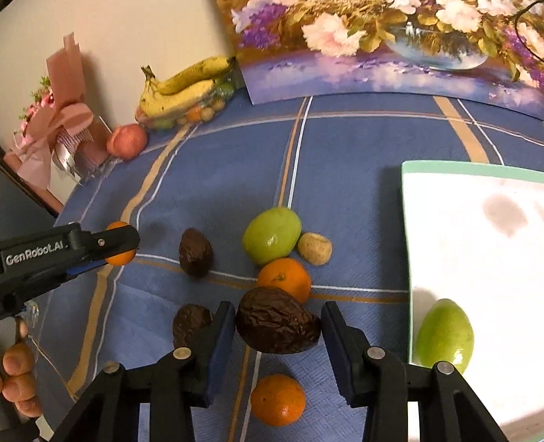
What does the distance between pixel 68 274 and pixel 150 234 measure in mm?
137

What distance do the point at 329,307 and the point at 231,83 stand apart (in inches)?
17.04

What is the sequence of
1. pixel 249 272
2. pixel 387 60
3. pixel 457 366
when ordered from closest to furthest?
1. pixel 457 366
2. pixel 249 272
3. pixel 387 60

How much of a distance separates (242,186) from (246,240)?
0.094 metres

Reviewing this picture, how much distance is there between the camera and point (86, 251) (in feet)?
0.367

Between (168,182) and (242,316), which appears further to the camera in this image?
(168,182)

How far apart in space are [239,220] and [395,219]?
0.469 ft

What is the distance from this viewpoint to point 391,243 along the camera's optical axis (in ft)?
0.570

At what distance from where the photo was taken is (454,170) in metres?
0.165

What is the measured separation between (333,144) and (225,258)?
16.6 cm

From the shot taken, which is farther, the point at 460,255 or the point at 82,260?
the point at 460,255

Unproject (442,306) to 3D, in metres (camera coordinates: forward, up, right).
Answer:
(0.113, -0.049, 0.103)

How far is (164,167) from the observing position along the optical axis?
1.134 feet

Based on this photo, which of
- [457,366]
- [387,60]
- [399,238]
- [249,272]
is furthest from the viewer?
[387,60]

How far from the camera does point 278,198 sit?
0.234 meters

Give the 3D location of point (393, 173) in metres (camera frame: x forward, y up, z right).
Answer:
(0.208, 0.047, 0.115)

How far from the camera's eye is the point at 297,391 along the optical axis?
0.119 m

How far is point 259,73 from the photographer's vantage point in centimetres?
33.0

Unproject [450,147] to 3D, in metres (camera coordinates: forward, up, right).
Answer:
(0.201, 0.085, 0.190)

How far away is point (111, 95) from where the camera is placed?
473 mm

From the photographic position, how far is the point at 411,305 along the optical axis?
11.9 centimetres

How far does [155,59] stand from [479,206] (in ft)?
1.945

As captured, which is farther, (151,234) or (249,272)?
(151,234)
